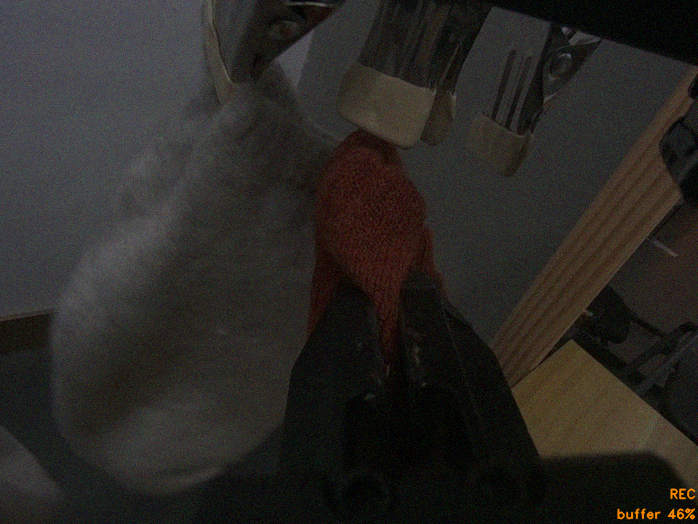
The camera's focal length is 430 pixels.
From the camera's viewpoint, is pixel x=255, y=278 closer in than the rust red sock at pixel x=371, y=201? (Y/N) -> N.
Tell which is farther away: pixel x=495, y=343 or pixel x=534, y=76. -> Pixel x=495, y=343.
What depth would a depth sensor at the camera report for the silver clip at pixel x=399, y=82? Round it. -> 10 cm.
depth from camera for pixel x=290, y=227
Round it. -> 11 cm.
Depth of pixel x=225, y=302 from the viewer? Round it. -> 12 cm.
